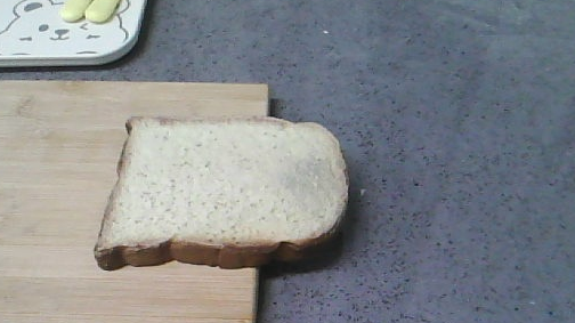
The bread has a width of 5 in.
